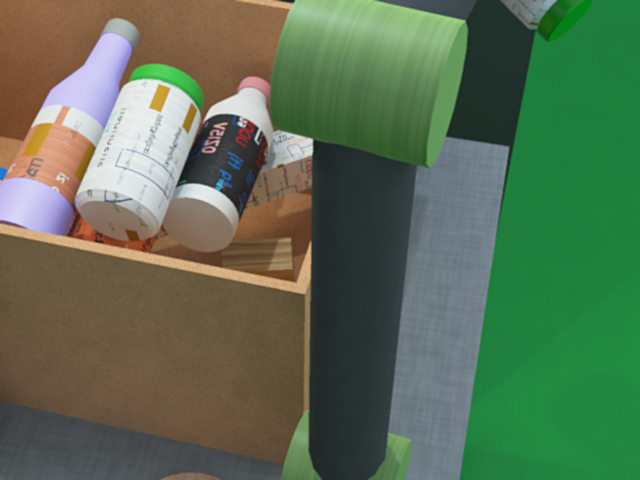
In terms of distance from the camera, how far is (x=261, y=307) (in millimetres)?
798

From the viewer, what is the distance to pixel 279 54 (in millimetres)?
516

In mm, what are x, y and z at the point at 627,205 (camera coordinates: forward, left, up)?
(2238, -584, 66)

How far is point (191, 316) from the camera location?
0.825 meters

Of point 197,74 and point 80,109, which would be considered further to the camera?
point 197,74

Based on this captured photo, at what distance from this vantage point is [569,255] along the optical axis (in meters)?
2.151

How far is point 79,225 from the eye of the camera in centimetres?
91.1

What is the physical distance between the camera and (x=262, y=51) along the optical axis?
1.019 meters

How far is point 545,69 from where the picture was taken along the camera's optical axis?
2.501m

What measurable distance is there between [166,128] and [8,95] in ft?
1.060

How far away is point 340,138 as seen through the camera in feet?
1.742

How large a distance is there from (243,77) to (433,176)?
22.8cm

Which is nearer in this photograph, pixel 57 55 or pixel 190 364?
pixel 190 364

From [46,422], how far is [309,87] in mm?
544

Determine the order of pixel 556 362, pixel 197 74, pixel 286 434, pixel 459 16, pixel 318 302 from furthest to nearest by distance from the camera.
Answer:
pixel 556 362
pixel 197 74
pixel 286 434
pixel 318 302
pixel 459 16

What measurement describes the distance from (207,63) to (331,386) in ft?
1.454

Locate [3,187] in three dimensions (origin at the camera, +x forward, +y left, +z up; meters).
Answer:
(0.881, 0.237, 0.039)
